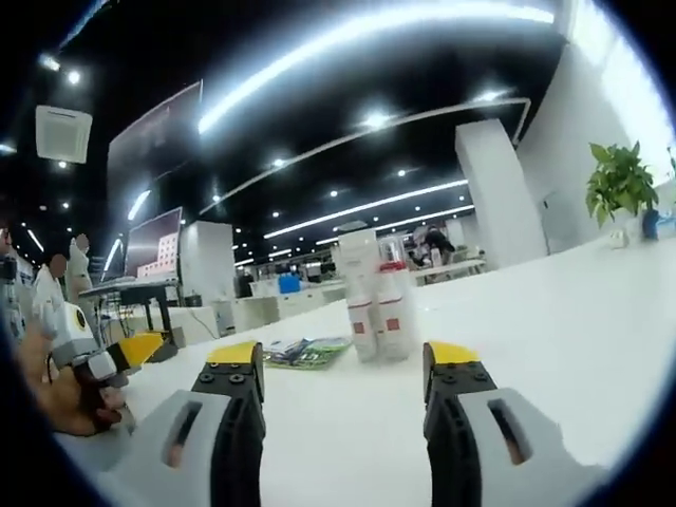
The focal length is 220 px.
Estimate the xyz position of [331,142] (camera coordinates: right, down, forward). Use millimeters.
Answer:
(-158, -1468, 2850)

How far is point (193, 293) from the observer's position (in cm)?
393.2

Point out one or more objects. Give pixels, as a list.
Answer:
- white bottles (378, 312)

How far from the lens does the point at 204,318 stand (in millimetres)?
1770

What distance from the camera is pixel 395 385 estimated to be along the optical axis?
0.682ft

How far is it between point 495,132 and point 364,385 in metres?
3.377

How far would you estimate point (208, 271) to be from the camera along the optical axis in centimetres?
412.2

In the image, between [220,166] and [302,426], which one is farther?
[220,166]

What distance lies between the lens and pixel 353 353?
1.138 feet

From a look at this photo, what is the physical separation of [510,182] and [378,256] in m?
2.877

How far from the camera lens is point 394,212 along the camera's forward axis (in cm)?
484.9

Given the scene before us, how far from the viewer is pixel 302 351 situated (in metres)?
0.361

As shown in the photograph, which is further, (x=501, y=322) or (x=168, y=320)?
(x=168, y=320)

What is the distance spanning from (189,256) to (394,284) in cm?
515.1

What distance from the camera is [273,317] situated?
3164 millimetres

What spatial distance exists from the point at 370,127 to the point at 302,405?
2952mm

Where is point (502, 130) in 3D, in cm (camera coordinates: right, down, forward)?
(222.4, -163.9, 219.4)

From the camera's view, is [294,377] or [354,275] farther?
[354,275]
